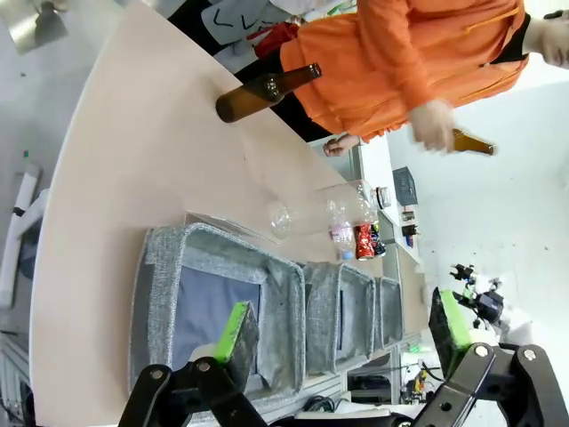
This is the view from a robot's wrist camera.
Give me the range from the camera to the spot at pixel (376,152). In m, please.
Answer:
Its depth is about 1.61 m.
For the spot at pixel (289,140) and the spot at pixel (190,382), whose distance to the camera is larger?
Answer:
It's the spot at pixel (289,140).
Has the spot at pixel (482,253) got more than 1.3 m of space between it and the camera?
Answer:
yes
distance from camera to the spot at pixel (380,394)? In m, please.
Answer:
The spot at pixel (380,394) sits about 2.01 m away.
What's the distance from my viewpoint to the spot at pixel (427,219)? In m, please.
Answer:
Approximately 3.61 m.
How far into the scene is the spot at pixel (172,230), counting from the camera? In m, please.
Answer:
Around 0.35 m.
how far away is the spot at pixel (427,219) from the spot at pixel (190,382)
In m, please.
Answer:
The distance is about 3.93 m.
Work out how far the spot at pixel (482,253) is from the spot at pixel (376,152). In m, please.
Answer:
Straight line: 2.41 m.
